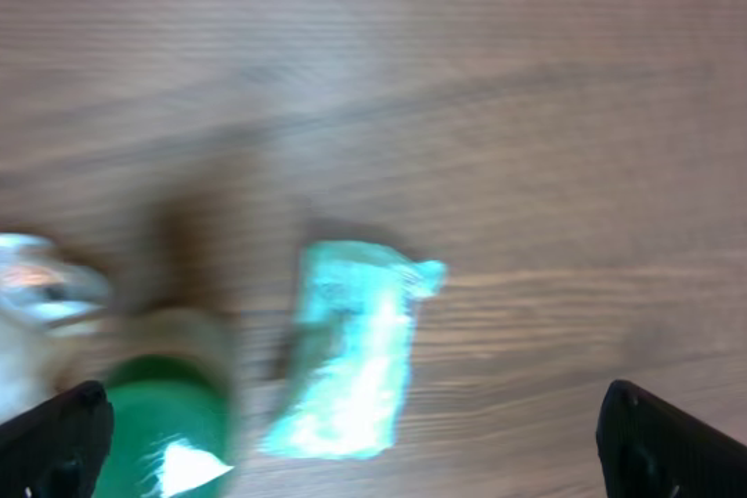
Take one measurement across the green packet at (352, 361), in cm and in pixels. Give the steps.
Actual size ~ 11.8 cm
Edges: (331, 459), (378, 245)
Apparent size = sqrt((378 - 331)**2 + (459 - 245)**2) = 219 px
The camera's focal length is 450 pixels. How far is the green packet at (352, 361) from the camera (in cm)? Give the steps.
Depth = focal length * actual size / apparent size = 450 * 11.8 / 219 = 24.2 cm
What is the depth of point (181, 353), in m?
0.193
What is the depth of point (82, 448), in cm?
8.6
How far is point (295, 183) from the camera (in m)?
0.240
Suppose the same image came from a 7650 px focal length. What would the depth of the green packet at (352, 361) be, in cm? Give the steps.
Depth = focal length * actual size / apparent size = 7650 * 11.8 / 219 = 412.2 cm
